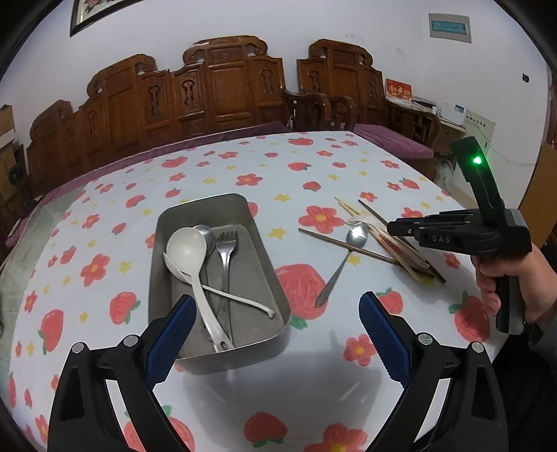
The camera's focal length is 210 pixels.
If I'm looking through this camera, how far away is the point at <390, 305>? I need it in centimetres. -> 21.2 cm
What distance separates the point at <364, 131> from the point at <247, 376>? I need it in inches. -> 50.3 in
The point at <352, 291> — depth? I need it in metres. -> 0.230 m
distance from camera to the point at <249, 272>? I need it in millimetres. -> 252 mm
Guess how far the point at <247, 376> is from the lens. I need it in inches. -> 6.4 in
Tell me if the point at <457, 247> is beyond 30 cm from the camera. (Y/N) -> N
